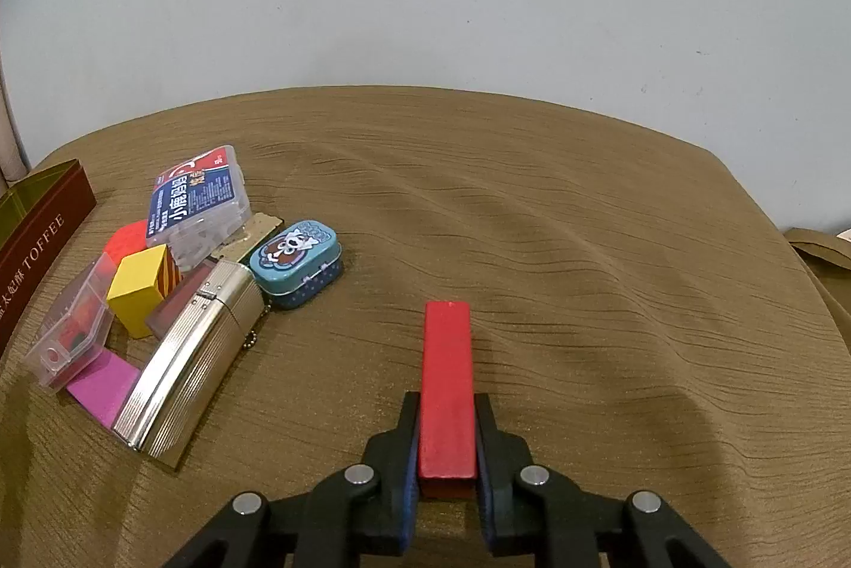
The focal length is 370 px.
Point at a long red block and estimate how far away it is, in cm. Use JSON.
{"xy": [447, 382], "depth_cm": 10.9}
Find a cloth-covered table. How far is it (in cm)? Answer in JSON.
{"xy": [570, 227], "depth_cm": 19.8}
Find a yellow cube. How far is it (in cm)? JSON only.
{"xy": [135, 286], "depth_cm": 11.9}
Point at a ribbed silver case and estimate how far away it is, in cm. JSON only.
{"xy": [193, 353], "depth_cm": 11.1}
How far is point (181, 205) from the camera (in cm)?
14.7
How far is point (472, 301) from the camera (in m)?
0.158
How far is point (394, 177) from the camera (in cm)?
23.9
